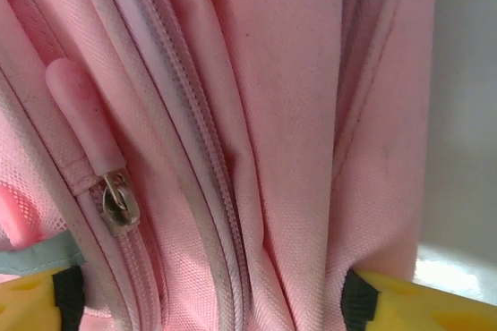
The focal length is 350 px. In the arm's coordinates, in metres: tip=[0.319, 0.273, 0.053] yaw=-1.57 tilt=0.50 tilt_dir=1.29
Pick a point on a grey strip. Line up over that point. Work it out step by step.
Grey strip: at (58, 251)
Going straight down, the gripper lands at: (213, 285)
Gap right in the picture: about -0.037 m
Gap up in the picture: about 0.009 m
Picture right, in the arm's axes = (cos(yaw), sin(yaw)) = (cos(-1.57), sin(-1.57)) = (0.001, -1.000)
Picture up, in the arm's axes = (-sin(yaw), cos(yaw)) = (1.000, 0.001)
Move = gap right * picture right + gap up * picture up = -0.037 * (0.001, -1.000) + 0.009 * (1.000, 0.001) = (0.009, 0.037) m
Target = tip + move = (0.319, 0.273) + (0.009, 0.037) = (0.328, 0.310) m
Length of the move = sqrt(0.009^2 + 0.037^2) = 0.038 m
Already lined up (within 0.02 m)? 0.038 >= 0.02, so no
